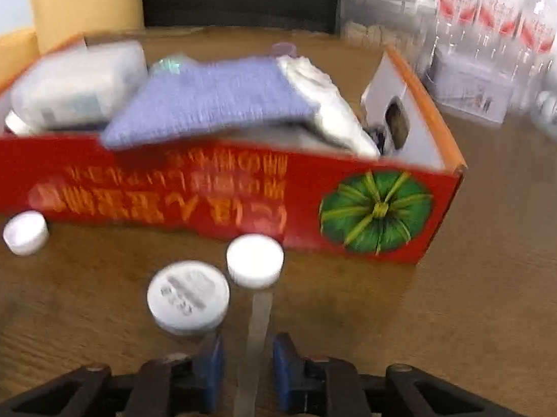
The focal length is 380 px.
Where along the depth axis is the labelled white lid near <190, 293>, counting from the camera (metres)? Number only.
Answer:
0.182
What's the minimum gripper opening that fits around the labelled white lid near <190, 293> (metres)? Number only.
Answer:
0.041
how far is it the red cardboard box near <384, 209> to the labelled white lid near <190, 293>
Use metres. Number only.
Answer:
0.106
